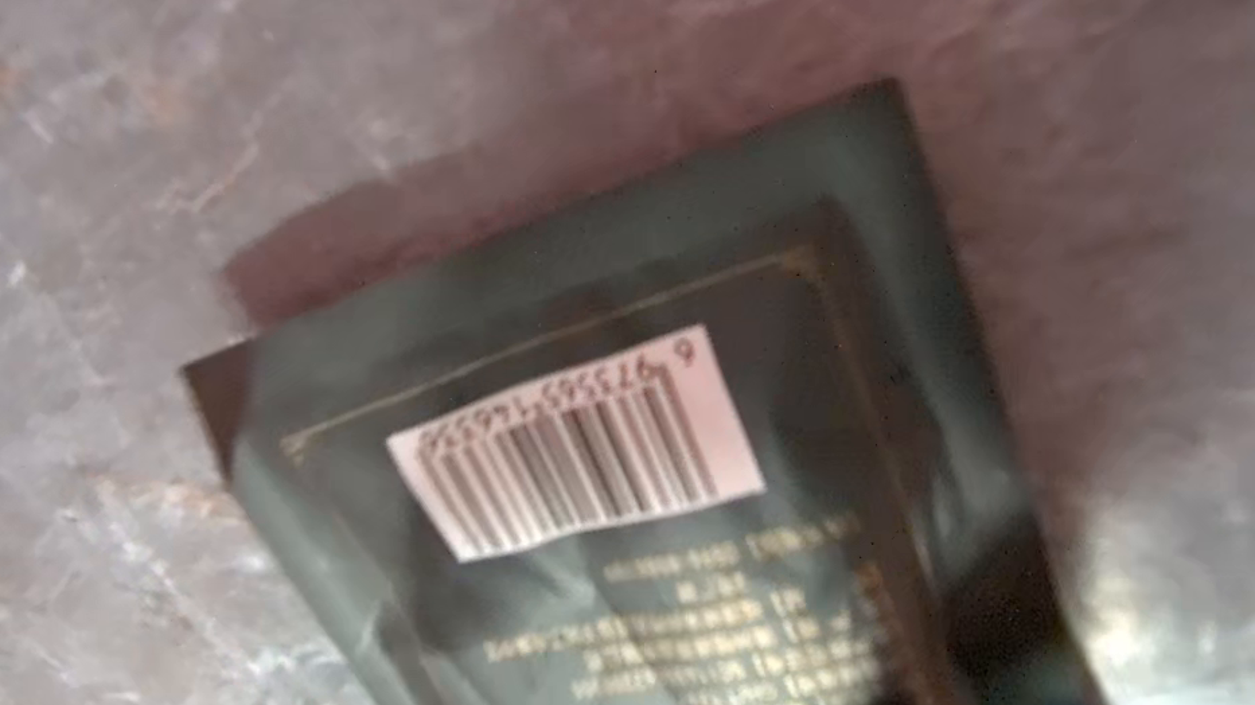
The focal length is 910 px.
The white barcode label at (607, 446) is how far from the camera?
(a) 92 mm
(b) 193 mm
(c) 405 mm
(a) 92 mm
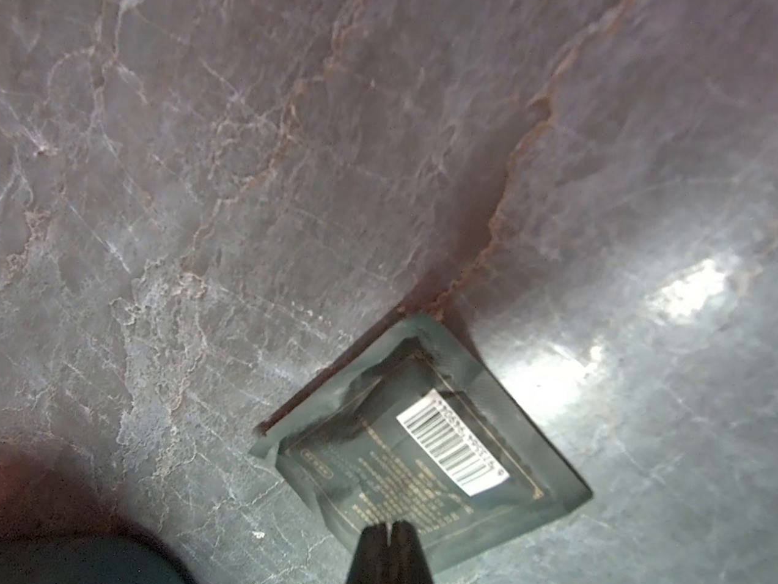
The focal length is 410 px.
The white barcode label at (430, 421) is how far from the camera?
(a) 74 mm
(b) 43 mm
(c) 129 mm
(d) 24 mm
(c) 129 mm
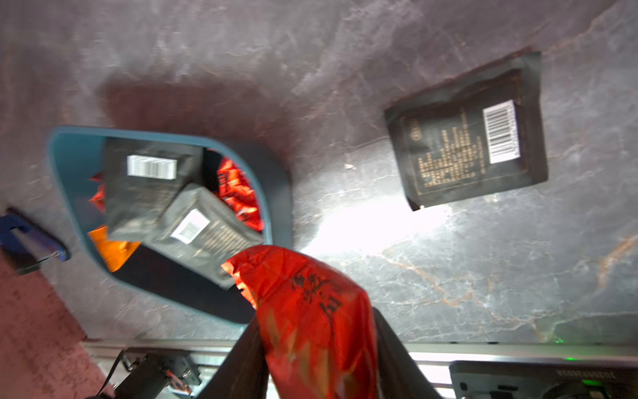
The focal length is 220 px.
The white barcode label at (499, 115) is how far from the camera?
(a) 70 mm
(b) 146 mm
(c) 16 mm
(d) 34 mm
(b) 146 mm
